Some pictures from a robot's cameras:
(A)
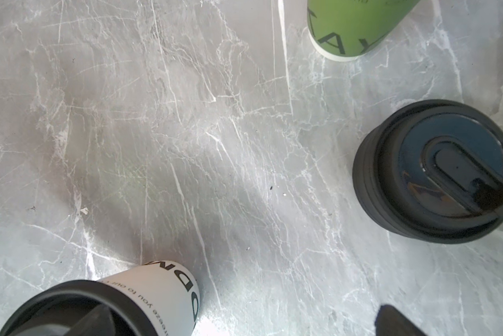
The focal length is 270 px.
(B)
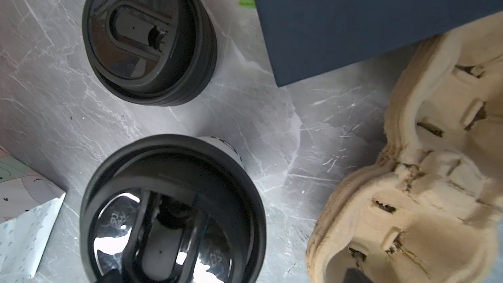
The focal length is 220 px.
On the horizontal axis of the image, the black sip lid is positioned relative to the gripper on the left.
